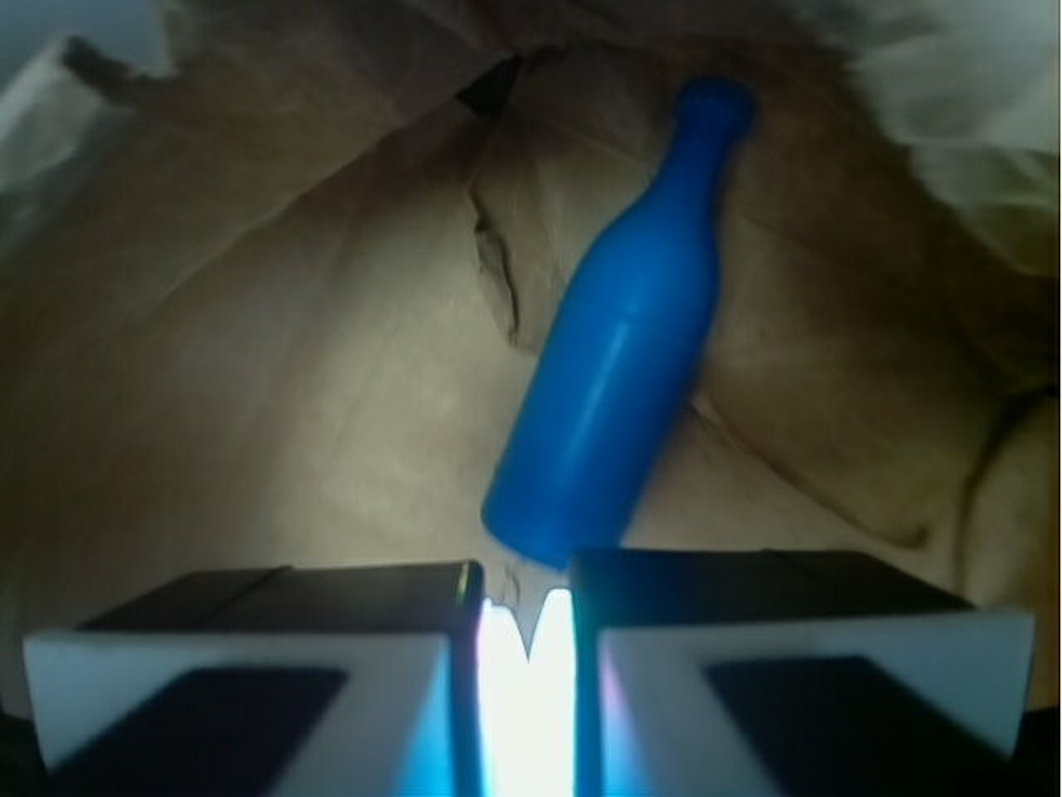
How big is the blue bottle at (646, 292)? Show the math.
Physical size ≈ 10.9 cm
Edges: (541, 563), (728, 81)
Apparent size = √((728 - 541)² + (563 - 81)²) = 517 px
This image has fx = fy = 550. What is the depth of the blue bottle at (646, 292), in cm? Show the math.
Depth = focal length · physical size / apparent size = 550 · 10.9 / 517 = 11.6 cm
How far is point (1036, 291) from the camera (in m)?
0.107
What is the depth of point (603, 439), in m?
0.112
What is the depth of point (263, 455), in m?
0.146
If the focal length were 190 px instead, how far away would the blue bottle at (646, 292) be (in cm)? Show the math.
Depth = focal length · physical size / apparent size = 190 · 10.9 / 517 = 4.0 cm
